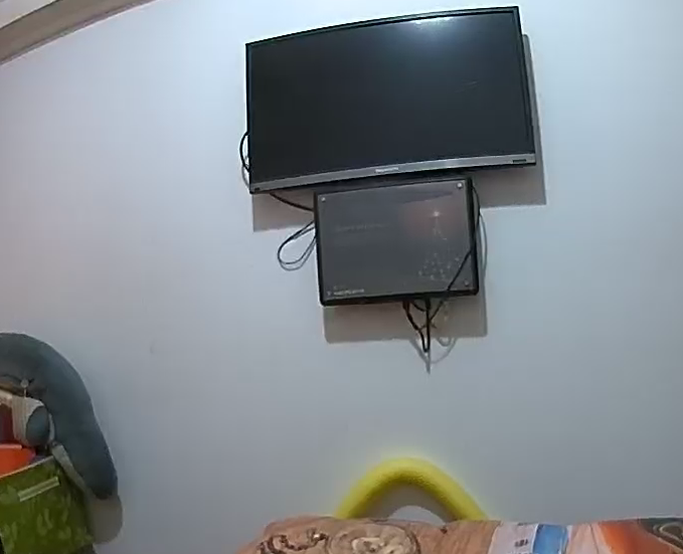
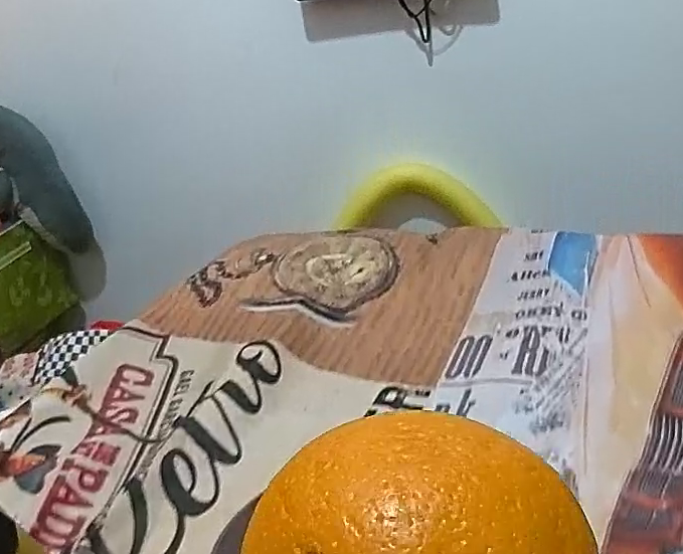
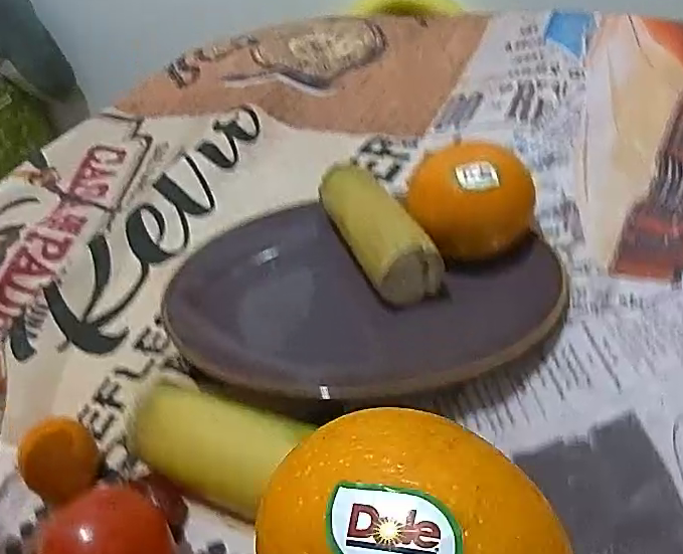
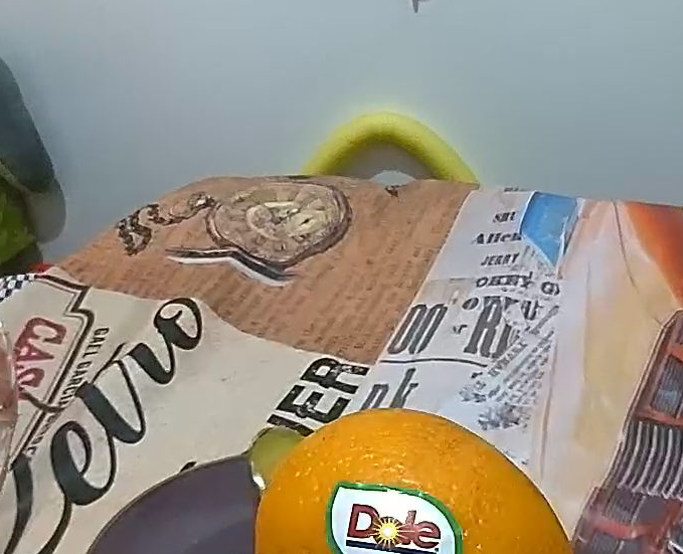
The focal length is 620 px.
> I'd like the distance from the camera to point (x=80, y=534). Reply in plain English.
Around 0.30 m.
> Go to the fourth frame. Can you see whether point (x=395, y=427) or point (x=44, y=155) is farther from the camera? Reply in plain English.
The more distant is point (x=44, y=155).
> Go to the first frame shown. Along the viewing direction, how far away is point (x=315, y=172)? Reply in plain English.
That's 1.55 m.
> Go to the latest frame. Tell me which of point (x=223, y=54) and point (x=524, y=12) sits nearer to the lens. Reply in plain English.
Point (x=524, y=12), it seems.
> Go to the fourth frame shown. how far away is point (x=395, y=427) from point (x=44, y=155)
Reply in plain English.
Close to 1.60 m.
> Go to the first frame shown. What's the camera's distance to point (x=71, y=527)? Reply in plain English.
About 1.62 m from the camera.
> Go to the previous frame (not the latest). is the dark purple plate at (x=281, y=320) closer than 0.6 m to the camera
Yes.
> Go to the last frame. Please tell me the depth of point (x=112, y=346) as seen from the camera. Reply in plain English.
Approximately 0.45 m.
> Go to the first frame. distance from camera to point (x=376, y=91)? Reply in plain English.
Its depth is about 1.53 m.
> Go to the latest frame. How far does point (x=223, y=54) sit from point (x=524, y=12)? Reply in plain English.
Roughly 0.63 m.
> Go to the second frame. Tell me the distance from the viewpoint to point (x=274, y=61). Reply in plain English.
Depth: 1.35 m.
